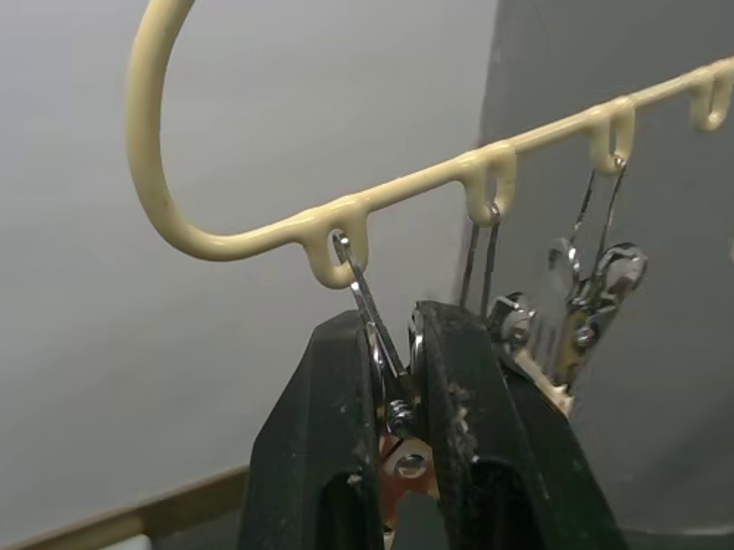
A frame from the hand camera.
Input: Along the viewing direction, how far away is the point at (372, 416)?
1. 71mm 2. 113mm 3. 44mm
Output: 1.
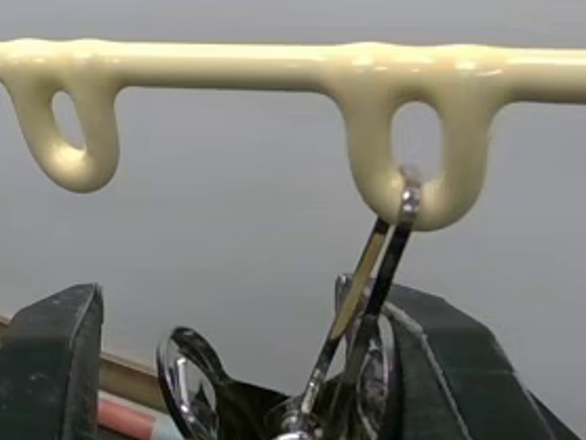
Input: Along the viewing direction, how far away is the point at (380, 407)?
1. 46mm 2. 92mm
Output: 2.
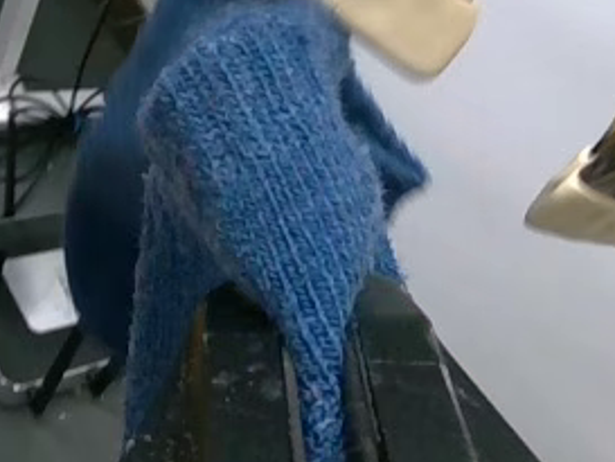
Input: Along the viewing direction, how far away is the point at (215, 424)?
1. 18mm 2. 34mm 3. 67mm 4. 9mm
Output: 3.
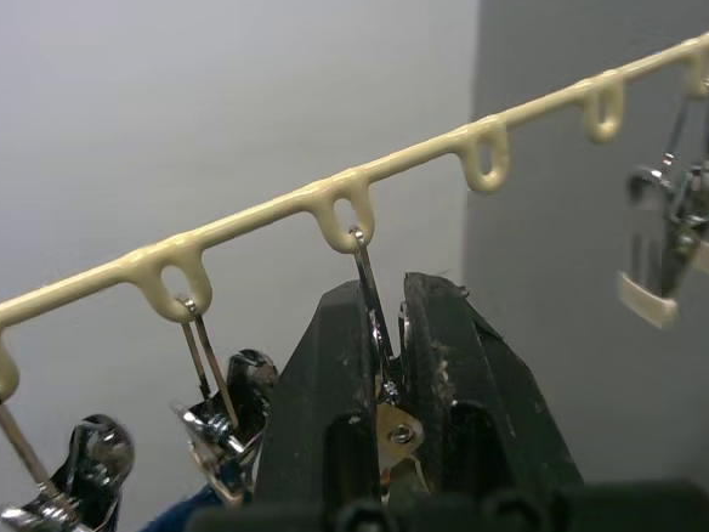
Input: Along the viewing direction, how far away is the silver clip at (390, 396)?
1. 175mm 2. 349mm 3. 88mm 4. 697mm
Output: 3.
